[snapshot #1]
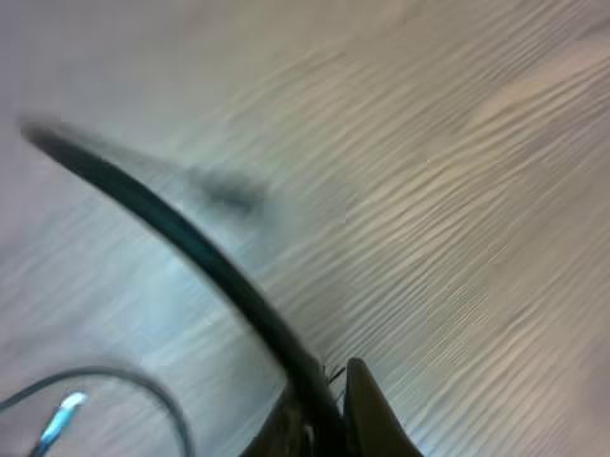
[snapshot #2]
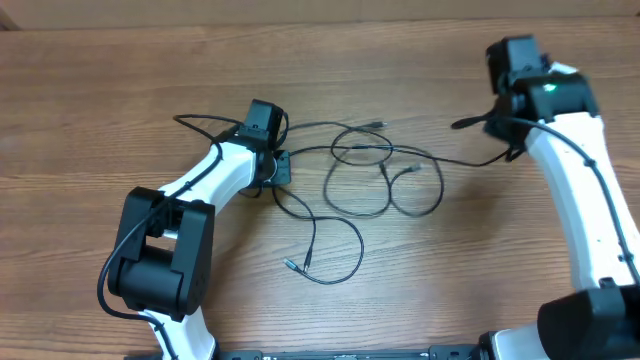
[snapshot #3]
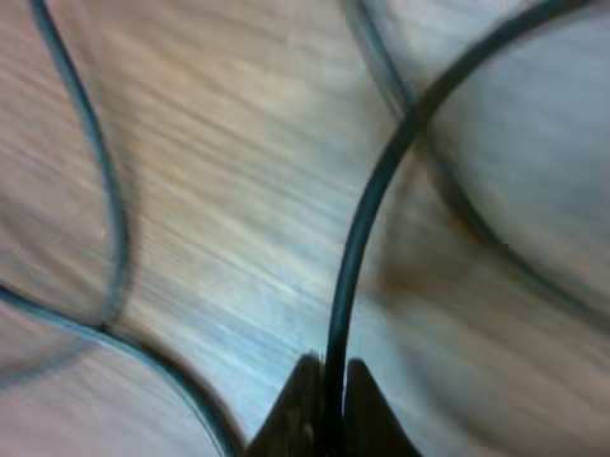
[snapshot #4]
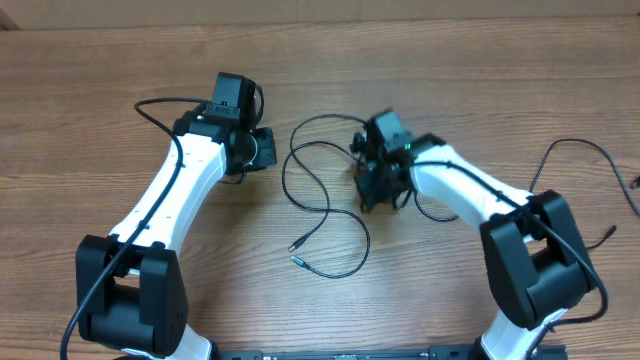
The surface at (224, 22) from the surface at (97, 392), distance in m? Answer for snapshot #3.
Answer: around 0.137 metres
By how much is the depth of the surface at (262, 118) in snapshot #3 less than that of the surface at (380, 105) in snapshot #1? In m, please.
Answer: 0.224 metres
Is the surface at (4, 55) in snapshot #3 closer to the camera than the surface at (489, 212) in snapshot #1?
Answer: yep
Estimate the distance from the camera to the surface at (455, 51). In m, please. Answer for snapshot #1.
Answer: around 0.362 metres
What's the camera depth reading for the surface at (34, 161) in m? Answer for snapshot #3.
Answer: around 0.146 metres
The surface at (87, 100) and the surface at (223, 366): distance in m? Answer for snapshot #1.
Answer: around 0.217 metres
